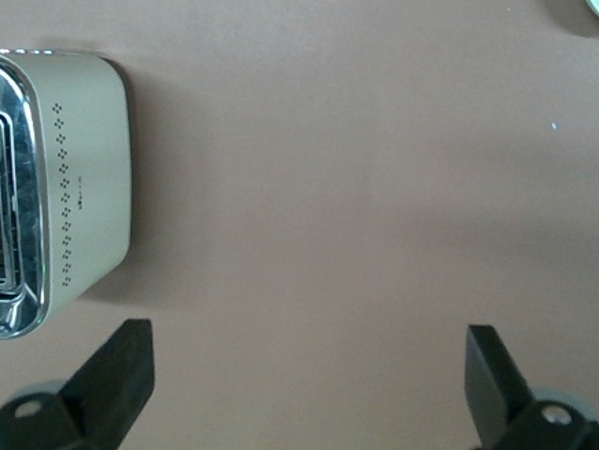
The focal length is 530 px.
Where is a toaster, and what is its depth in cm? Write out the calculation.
Pixel: (26, 125)
Opposite edges: (15, 50), (15, 336)
Apparent span = 336 - 50 = 286 px
Real span ≈ 25.5 cm
Depth = focal length * real span / apparent span = 530 * 25.5 / 286 = 47.3 cm
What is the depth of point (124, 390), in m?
0.131
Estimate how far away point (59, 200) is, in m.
0.466
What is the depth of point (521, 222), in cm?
59.0
